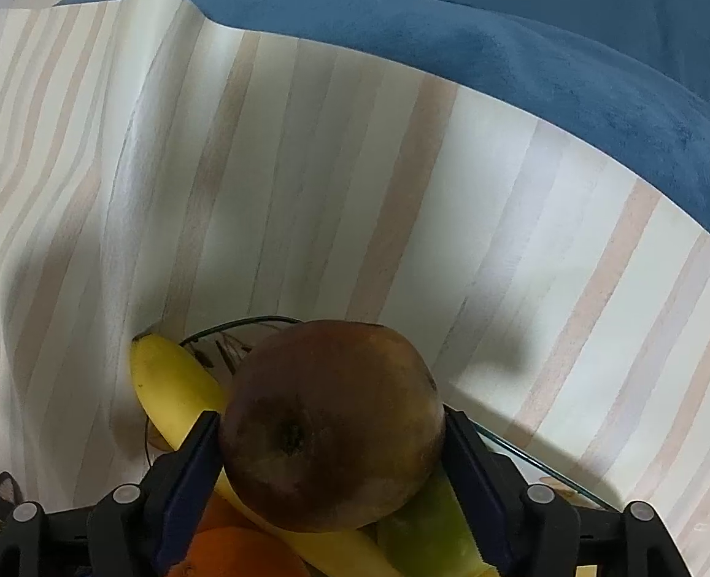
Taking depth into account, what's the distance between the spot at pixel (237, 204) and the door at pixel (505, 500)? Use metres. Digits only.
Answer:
door not found
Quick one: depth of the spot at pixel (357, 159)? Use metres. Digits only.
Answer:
0.116
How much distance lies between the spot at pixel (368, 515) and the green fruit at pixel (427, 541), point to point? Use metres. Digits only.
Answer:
0.034
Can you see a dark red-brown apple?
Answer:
yes
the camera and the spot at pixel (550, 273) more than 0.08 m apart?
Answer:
yes
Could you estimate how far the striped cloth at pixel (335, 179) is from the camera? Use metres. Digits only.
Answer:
0.119
